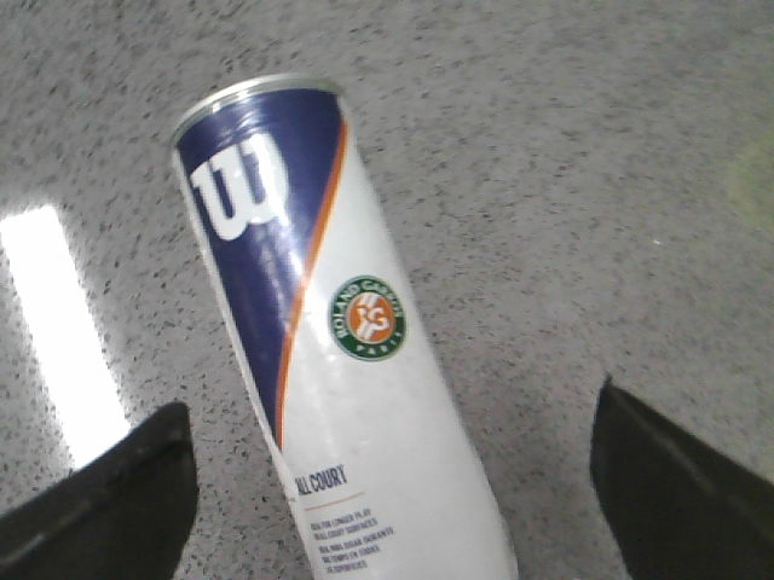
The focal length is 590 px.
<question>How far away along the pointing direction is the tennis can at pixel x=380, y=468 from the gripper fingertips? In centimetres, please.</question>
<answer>6 cm</answer>
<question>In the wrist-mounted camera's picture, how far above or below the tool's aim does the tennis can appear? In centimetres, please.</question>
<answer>5 cm down</answer>
